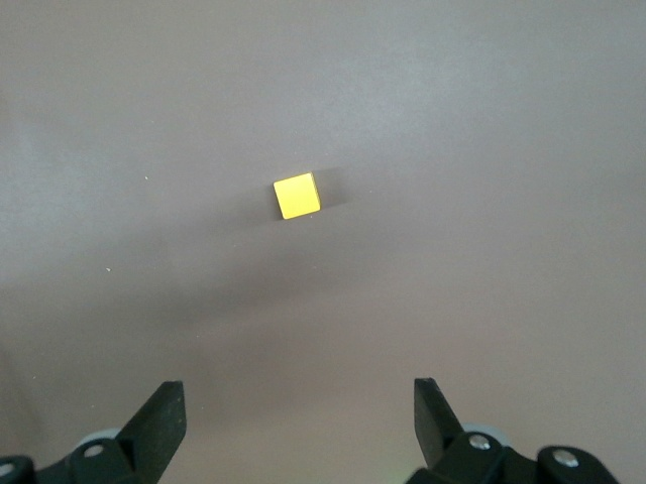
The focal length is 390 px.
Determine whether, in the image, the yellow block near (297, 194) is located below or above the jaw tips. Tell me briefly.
The yellow block near (297, 194) appears above the jaw tips in the image.
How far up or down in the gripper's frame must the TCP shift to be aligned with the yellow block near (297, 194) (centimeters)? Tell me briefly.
It's 8 cm up.
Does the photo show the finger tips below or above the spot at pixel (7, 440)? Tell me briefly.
In the photo, the finger tips are above the spot at pixel (7, 440).
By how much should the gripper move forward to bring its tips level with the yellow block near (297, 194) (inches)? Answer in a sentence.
The remaining forward travel before the fingers are even with the yellow block near (297, 194) is 14 in.
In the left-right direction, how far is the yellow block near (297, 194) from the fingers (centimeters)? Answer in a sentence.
To be in line with the yellow block near (297, 194), the fingertips should slide 2 cm to the left.
